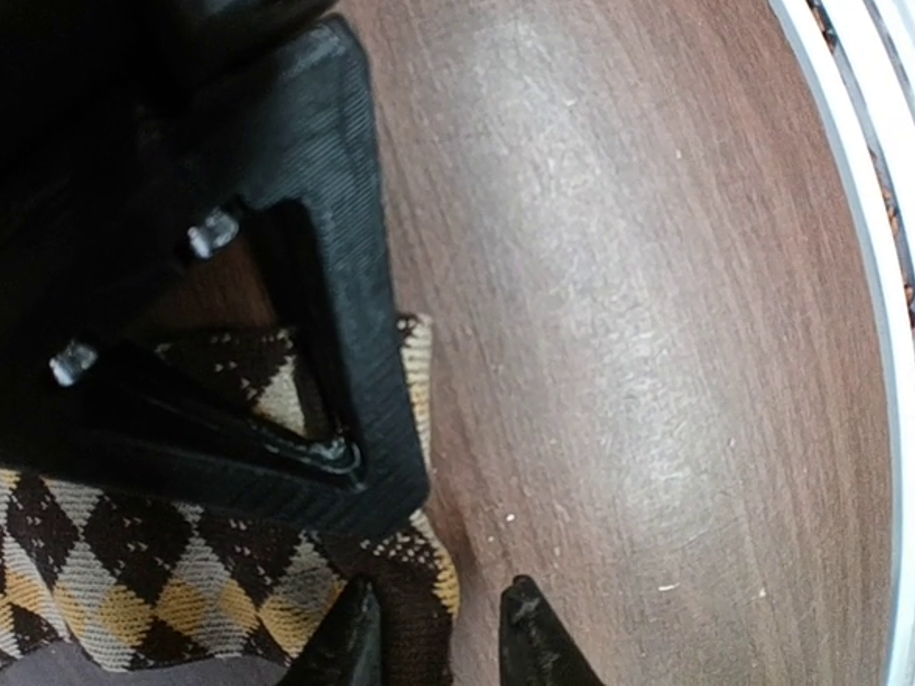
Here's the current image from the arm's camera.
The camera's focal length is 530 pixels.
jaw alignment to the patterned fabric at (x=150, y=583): Left 65 millimetres, down 6 millimetres
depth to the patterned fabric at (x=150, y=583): 97 millimetres
